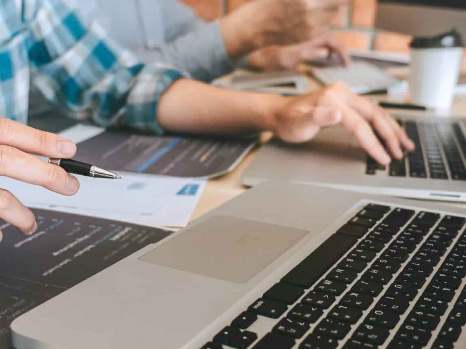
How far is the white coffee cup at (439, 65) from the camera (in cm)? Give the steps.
Edges: (441, 32), (439, 112)
Real size ≈ 14.5 cm
Size in pixels = √((441 - 439)² + (112 - 32)²) = 80 px
Focal length ≈ 600 px
Distance from the camera = focal length × real size / size in pixels = 600 × 14.5 / 80 = 108.8 cm
